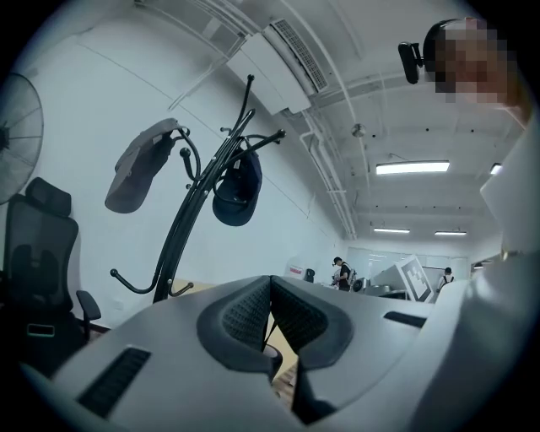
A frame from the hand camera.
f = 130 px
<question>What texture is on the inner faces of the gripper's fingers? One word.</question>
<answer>Bumpy</answer>
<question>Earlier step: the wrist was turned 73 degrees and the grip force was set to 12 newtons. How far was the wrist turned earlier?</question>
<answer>73 degrees</answer>
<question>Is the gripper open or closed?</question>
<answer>The gripper looks partly open, with a gap between its jaws.</answer>
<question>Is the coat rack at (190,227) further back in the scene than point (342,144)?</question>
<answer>Nope.</answer>
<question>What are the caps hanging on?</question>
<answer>The black coat rack</answer>
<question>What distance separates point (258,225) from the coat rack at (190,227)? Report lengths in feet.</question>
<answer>Roughly 4.4 ft.</answer>
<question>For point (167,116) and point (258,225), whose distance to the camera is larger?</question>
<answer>Point (258,225).</answer>
